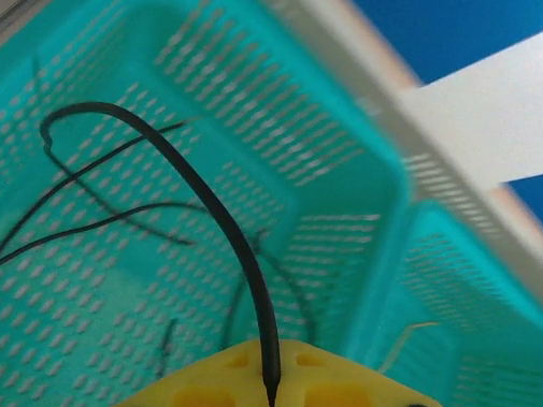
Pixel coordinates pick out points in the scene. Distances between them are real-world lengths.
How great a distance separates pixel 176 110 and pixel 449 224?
0.817 feet

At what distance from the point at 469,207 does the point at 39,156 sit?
38.3 cm

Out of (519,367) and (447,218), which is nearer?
(447,218)

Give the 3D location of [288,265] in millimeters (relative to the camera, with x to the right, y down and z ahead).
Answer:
(14, 53, 359)

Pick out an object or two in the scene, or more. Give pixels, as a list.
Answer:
- thin black cable (229,233)

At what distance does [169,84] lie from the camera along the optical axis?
13.33 inches

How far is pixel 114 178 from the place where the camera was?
0.310m

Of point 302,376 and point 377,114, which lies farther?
point 377,114

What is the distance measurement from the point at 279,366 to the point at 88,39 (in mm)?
230

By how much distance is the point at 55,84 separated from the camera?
0.773 ft

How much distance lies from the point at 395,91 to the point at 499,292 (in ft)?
0.726

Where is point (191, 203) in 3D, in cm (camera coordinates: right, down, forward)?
(-6.4, 0.0, 34.0)

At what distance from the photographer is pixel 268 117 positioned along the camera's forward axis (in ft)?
1.109

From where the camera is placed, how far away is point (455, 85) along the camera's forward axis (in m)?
0.318

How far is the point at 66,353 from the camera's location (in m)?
0.274

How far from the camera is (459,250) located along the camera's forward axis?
38.0 centimetres

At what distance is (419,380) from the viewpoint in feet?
1.481
